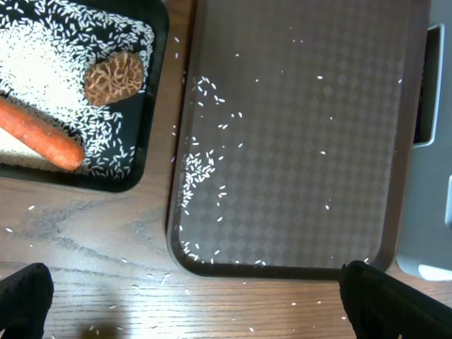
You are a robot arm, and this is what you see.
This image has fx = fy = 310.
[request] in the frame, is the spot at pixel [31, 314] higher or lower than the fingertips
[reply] In the frame, the spot at pixel [31, 314] appears lower than the fingertips.
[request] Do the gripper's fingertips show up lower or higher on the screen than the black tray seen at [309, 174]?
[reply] In the frame, the gripper's fingertips appear lower than the black tray seen at [309, 174].
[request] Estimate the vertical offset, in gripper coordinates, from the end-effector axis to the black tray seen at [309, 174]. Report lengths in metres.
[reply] Move 0.095 metres down.
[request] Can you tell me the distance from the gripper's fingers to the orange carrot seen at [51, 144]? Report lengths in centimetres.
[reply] 22.9 centimetres, roughly.
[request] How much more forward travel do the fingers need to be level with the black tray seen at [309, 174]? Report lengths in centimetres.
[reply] 25.8 centimetres.
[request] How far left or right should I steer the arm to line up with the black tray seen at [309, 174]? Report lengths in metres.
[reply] Looks like 0.135 metres to the right.
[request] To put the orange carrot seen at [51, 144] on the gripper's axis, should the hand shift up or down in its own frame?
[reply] It's down in the gripper's frame.
